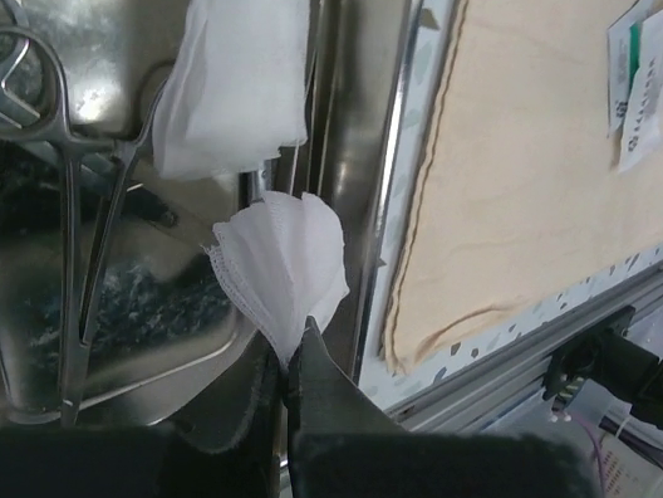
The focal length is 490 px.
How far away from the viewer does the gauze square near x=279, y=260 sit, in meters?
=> 0.115
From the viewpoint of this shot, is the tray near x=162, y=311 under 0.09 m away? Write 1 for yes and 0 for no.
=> 0
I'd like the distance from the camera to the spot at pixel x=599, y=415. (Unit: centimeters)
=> 80.8
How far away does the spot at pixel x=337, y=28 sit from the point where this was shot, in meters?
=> 0.170
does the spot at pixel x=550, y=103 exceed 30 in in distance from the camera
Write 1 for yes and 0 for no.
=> 0
